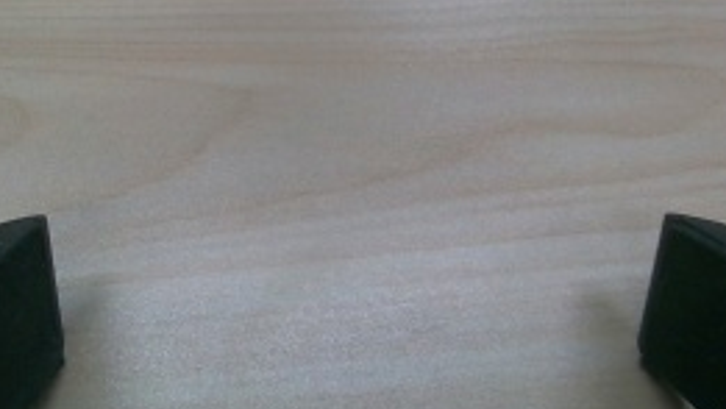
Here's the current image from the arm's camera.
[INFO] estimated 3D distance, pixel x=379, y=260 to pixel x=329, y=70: 4.2 cm
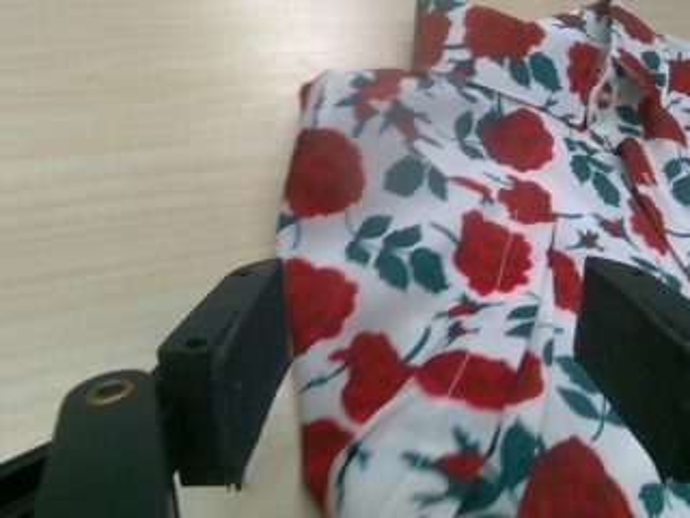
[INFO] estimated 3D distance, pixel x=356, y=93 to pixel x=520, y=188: 8.5 cm
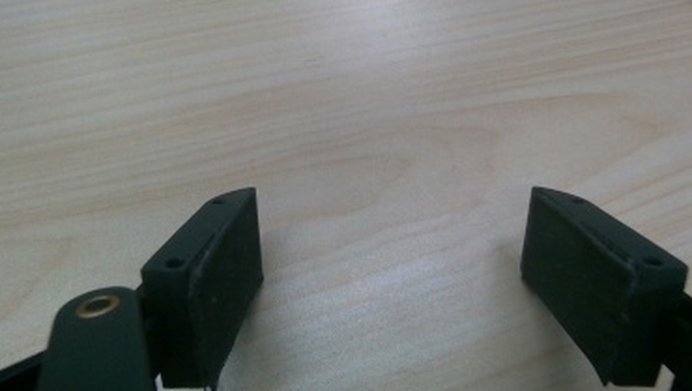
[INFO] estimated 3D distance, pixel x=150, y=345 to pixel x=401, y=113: 9.8 cm
